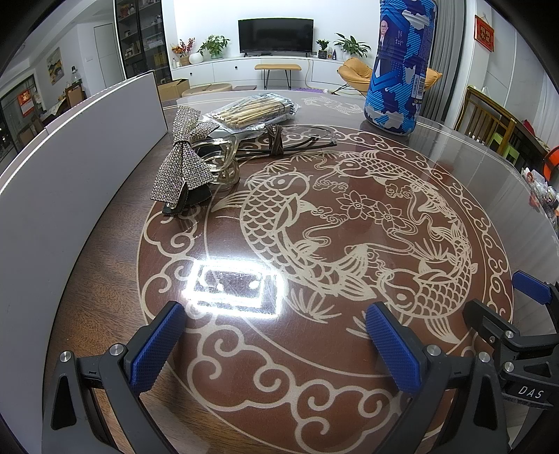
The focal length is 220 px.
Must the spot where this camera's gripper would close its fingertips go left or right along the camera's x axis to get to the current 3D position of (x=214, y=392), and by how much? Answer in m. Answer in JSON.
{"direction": "left", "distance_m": 0.033}

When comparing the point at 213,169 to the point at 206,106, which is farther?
the point at 206,106

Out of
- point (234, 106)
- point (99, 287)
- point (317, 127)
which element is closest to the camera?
point (99, 287)

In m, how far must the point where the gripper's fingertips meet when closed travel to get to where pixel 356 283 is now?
0.056

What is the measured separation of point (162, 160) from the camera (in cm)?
22.6

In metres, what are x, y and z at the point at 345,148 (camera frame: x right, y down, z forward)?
(0.088, -0.113, 0.235)

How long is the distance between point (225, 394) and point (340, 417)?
0.065 m

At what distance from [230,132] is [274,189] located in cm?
8.5

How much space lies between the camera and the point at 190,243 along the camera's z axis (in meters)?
0.153

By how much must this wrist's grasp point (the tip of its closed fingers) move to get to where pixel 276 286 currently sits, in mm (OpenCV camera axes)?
(2, -6, 3)

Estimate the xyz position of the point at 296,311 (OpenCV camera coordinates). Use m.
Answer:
(0.013, 0.042, 0.124)

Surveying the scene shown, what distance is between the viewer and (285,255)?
0.147 meters

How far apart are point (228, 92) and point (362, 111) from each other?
0.974 feet

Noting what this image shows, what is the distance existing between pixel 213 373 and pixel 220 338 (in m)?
0.022

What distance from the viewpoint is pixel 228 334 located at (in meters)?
0.115

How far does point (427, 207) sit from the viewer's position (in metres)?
0.177

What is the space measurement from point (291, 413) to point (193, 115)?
0.228 metres

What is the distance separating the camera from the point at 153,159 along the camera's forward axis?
0.755 feet

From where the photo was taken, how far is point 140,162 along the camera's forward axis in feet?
0.749

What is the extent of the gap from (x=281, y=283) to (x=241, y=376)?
0.062 m

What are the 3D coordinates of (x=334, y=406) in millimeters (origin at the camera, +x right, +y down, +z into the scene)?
(33, 91, 89)

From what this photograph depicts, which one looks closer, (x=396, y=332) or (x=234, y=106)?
(x=396, y=332)

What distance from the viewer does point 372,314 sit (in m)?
0.107

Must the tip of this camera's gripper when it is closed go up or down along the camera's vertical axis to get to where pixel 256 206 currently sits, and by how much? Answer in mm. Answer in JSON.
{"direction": "up", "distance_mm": 63}

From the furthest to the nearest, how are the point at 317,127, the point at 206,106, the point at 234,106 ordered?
the point at 206,106
the point at 317,127
the point at 234,106

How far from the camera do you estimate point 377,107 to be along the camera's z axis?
0.824 ft
